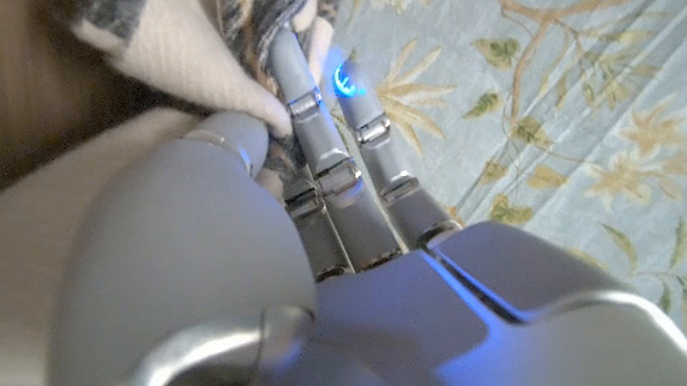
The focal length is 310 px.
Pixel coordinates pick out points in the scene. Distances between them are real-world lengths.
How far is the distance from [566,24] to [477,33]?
0.251ft

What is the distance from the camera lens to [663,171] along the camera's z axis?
0.370 meters

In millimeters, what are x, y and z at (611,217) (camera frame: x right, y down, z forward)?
(293, 26, 394)

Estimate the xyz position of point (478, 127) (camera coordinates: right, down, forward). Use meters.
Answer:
(0.149, -0.068, 0.383)

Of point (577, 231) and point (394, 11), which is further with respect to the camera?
point (577, 231)

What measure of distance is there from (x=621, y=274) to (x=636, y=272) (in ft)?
0.044

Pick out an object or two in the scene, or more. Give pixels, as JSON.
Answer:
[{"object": "scarf", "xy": [198, 41]}]

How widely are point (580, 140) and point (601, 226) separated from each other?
0.099 m

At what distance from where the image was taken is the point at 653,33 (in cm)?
33.3

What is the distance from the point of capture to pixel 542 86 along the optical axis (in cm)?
36.0

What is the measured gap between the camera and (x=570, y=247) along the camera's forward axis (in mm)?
413

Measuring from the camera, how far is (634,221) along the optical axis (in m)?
0.392

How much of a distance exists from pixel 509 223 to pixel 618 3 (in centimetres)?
21.6

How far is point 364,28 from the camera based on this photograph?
1.205 feet

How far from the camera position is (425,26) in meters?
0.357

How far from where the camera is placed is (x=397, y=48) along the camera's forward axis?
1.210 feet
